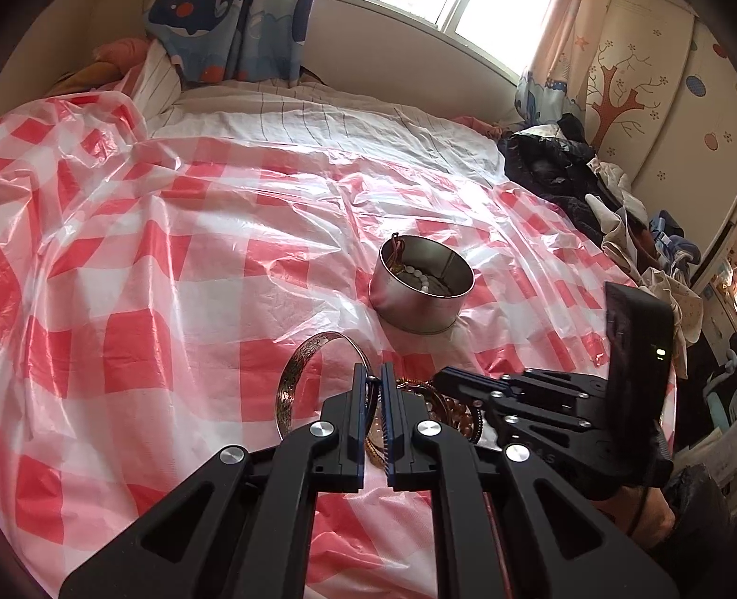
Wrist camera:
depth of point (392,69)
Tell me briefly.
Point (392,69) sits 85.7cm from the camera.

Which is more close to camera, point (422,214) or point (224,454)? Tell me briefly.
The nearer to the camera, of point (422,214) and point (224,454), is point (224,454).

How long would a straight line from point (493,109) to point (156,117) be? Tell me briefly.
distance from point (493,109) to point (156,117) is roughly 139.2cm

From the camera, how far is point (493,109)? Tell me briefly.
The camera sees point (493,109) at a depth of 110.5cm.

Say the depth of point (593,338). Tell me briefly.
Seen from the camera, point (593,338) lies at a depth of 32.6cm.

